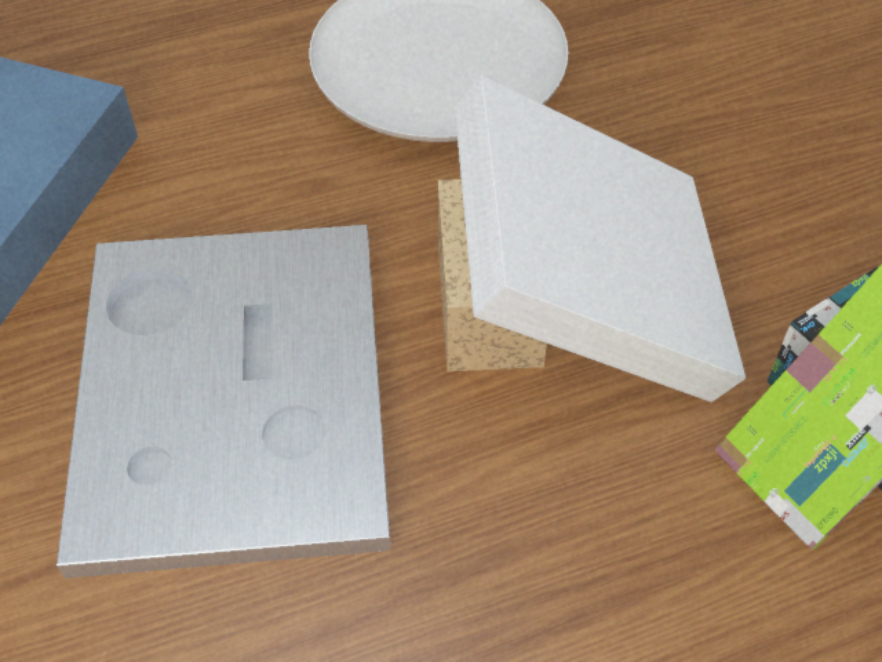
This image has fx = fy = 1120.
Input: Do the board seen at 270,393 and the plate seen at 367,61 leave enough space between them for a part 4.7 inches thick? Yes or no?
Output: No
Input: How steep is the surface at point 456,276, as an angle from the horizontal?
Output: 0 degrees
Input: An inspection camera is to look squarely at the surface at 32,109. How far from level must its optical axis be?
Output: 90 degrees
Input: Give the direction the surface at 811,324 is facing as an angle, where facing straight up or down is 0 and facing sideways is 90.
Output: 0 degrees
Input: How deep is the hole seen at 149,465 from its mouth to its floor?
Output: 0.2 inches
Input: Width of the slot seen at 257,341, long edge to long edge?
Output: 0.6 inches
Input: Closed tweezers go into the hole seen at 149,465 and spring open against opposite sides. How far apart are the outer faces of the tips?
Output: 0.9 inches
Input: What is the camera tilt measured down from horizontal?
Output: 53 degrees
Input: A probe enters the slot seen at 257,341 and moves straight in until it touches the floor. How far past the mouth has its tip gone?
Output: 0.4 inches
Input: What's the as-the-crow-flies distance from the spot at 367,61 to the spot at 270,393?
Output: 11.3 inches
